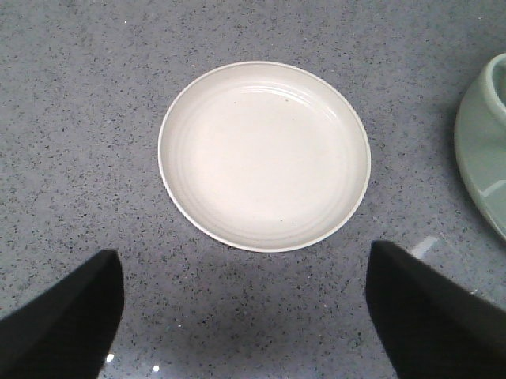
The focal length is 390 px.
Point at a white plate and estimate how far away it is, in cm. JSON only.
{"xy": [264, 153], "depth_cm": 37.7}
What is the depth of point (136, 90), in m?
0.410
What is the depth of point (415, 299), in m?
0.093
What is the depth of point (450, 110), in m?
0.427
